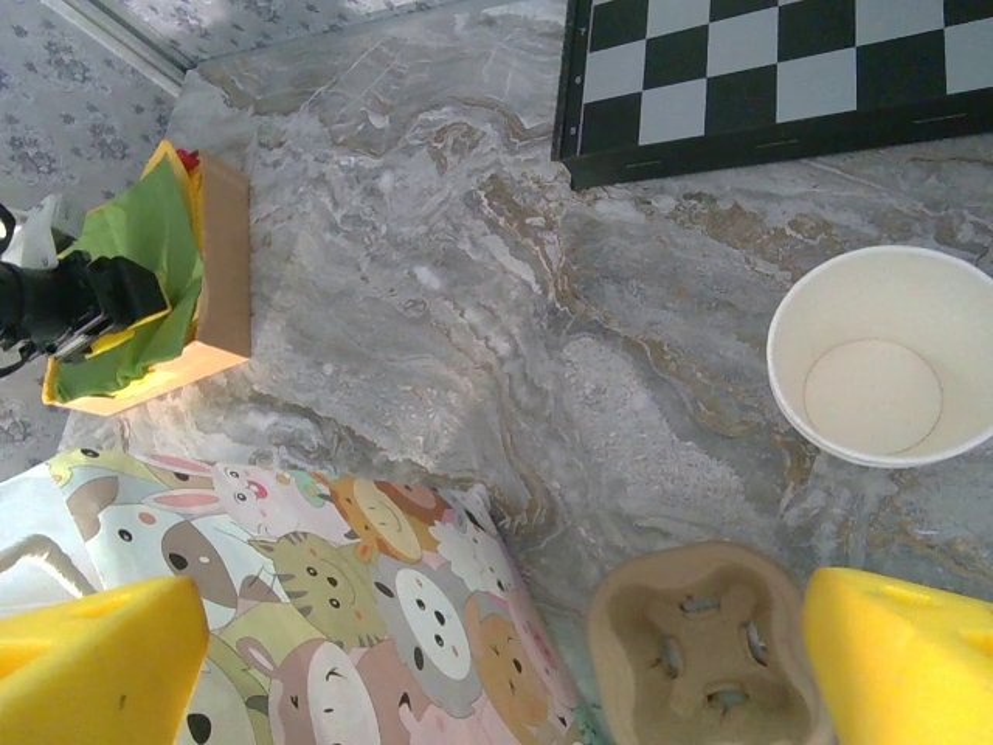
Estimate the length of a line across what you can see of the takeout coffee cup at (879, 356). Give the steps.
True span ≈ 8.9 cm
Edge pixels: (879, 247), (879, 466)
Span in the image = 466 - 247 = 219 px
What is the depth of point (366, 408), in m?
0.477
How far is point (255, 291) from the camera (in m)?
0.572
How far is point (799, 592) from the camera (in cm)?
27.7
